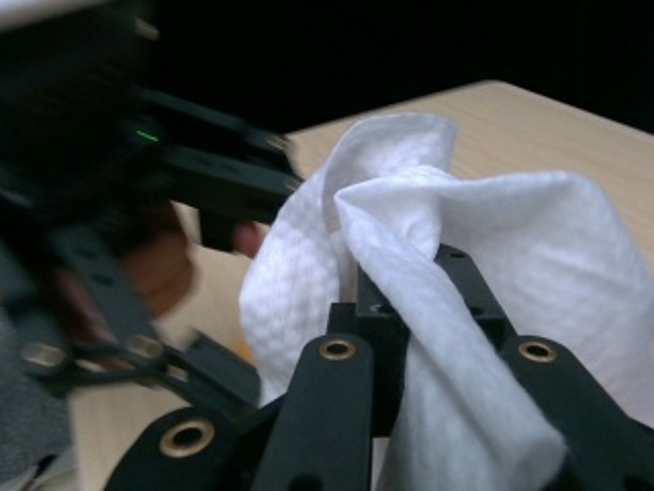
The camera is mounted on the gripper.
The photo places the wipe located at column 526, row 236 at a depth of ten centimetres.
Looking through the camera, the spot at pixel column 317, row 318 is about ten centimetres away.
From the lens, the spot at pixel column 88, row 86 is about fourteen centimetres away.
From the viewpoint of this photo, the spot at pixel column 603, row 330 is ten centimetres away.
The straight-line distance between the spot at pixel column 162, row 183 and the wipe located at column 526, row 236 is twelve centimetres.
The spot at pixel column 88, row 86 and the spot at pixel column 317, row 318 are ten centimetres apart.
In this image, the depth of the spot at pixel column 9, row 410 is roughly one hundred seven centimetres.
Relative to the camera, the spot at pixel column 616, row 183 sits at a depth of forty centimetres.
